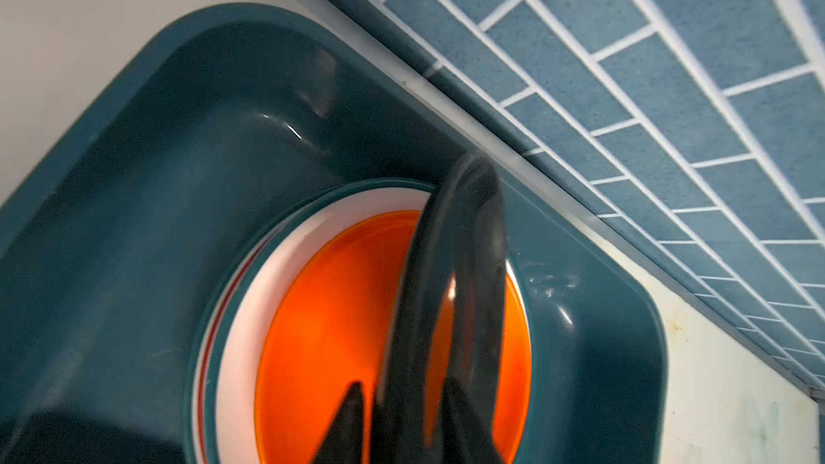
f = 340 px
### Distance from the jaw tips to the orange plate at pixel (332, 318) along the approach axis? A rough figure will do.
about 0.05 m

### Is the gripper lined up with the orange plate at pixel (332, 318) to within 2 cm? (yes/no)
no

